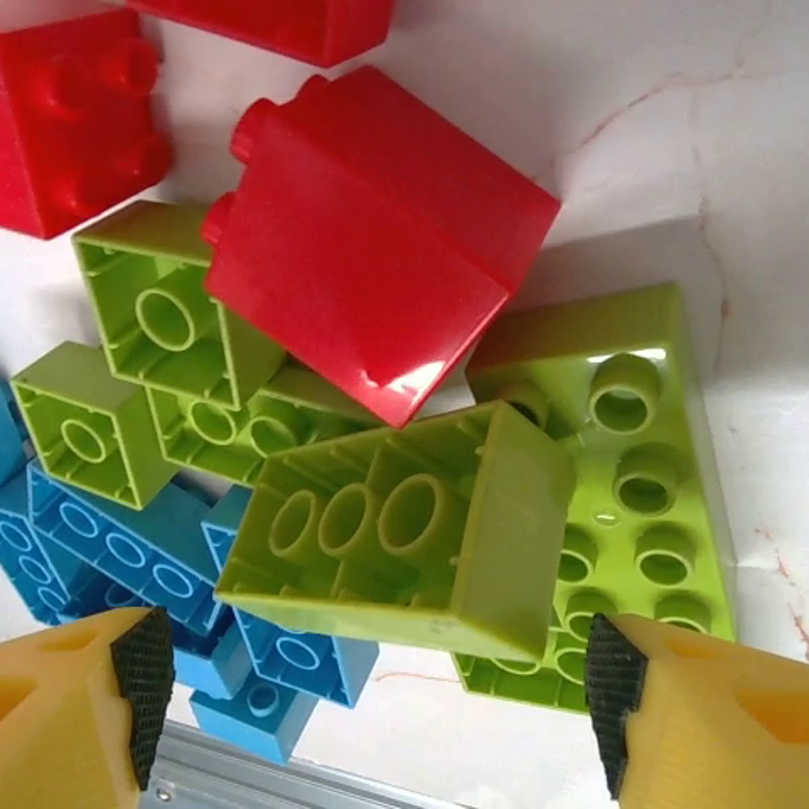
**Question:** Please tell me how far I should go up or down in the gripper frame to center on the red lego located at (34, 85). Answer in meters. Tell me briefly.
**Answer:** The gripper should go 0.071 m up.

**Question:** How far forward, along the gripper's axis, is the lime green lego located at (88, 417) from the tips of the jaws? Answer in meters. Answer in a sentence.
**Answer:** To be level with the lime green lego located at (88, 417), the gripper must still advance 0.069 m.

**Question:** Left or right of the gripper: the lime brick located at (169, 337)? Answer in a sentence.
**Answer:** For alignment with the lime brick located at (169, 337), the direction of travel is left.

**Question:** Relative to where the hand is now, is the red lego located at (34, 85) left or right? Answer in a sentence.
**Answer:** To grasp the red lego located at (34, 85), the jaws have to slide left.

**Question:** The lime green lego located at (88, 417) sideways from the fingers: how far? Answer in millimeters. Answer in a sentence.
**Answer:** The horizontal offset in the image from the tool tip to the lime green lego located at (88, 417) is 69 mm left.

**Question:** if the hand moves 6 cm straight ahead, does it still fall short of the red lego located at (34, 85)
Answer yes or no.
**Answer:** no

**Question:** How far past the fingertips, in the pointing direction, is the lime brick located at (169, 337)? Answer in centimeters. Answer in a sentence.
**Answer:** The lime brick located at (169, 337) lies ahead of the gripper tips, along the gripper axis, by 5.1 cm.

